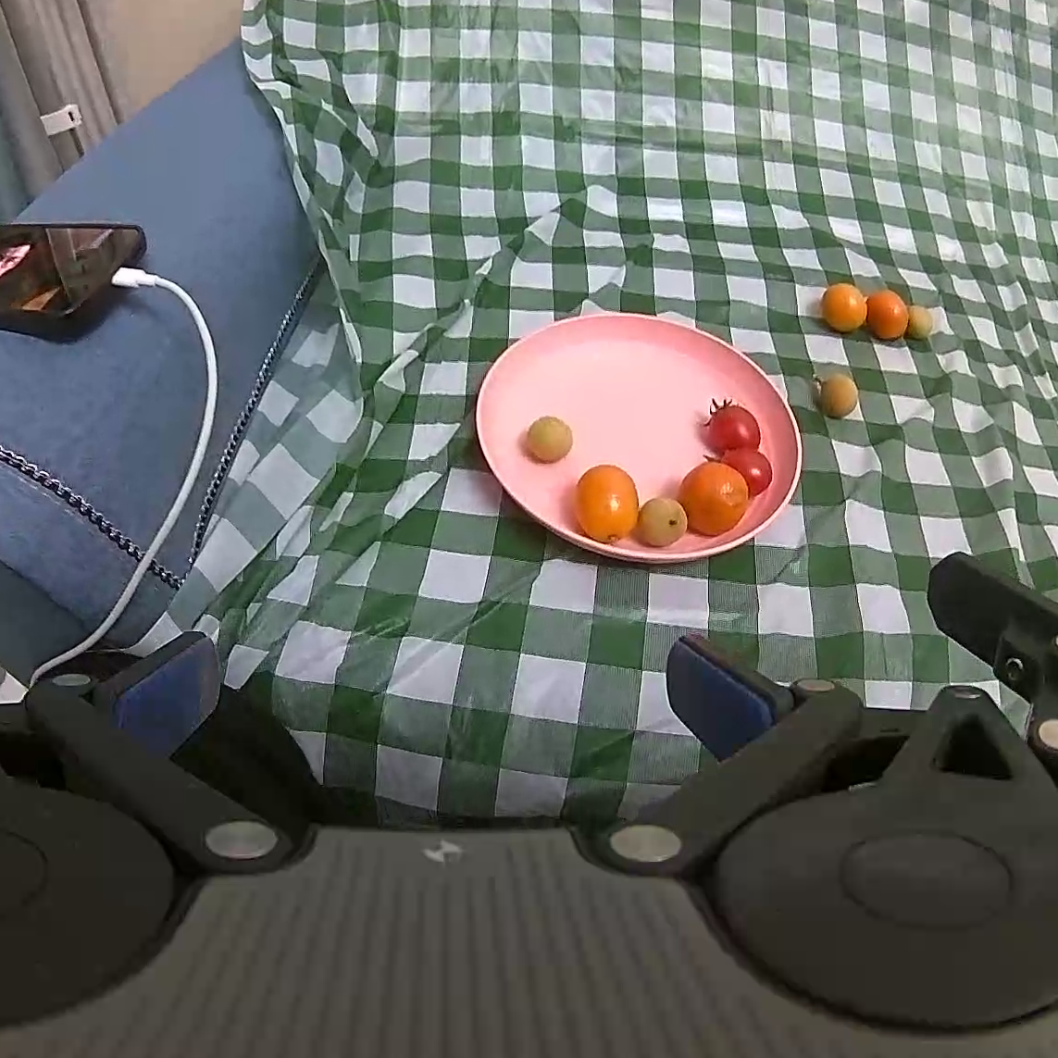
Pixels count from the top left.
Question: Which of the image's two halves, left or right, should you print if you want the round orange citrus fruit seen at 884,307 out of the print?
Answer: left

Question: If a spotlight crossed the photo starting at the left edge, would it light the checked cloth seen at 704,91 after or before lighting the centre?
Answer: after

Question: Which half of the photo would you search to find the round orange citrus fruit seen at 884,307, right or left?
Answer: right

